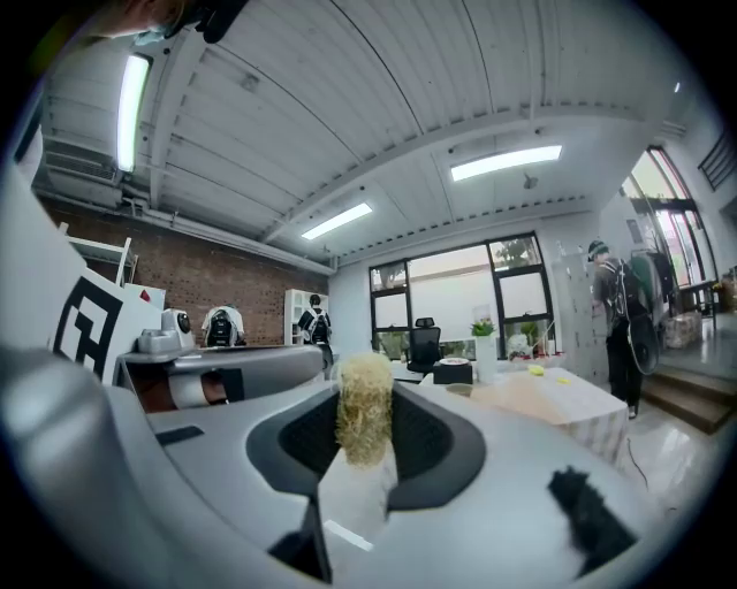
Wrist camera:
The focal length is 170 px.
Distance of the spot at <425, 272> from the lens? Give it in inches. 142.8in
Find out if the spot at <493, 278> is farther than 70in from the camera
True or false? true
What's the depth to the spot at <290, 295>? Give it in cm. 334.2cm
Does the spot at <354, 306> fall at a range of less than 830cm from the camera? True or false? true
